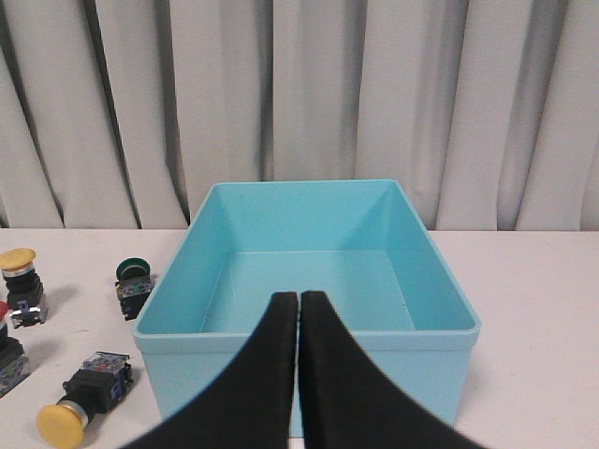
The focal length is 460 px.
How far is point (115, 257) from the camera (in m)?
0.63
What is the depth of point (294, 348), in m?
0.09
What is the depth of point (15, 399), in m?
0.40
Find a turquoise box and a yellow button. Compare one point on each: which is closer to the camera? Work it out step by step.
Turquoise box: pixel (352, 240), depth: about 60.9 cm
Yellow button: pixel (59, 423), depth: about 33.7 cm
Compare the depths: 33.7 < 60.9
Closer to the camera: yellow button
